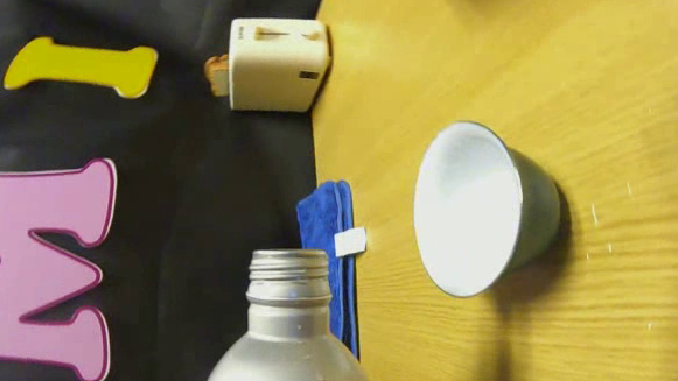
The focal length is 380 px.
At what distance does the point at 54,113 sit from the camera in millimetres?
489

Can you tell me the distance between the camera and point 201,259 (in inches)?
19.79

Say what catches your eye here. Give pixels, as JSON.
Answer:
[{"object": "teacup", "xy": [475, 207]}]

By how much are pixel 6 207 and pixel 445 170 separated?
22.76 inches

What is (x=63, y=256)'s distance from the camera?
0.405m

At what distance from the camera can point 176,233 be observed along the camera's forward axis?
1.650 ft

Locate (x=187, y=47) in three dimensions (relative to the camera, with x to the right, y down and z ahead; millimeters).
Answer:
(-269, -333, 634)

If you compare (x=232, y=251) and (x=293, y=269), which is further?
(x=232, y=251)

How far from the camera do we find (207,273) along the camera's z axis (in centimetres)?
49.8

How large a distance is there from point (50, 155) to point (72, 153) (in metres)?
0.039

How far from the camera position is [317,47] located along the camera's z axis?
55.2cm

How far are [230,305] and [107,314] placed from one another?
0.179m

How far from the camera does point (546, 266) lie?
0.155m

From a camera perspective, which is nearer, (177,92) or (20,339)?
(20,339)

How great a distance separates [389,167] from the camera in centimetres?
35.9

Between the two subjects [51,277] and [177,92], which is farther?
[177,92]

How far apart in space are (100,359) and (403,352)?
395 mm

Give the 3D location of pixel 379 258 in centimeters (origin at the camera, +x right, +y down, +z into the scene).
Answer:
(4.1, 7.4, 36.1)
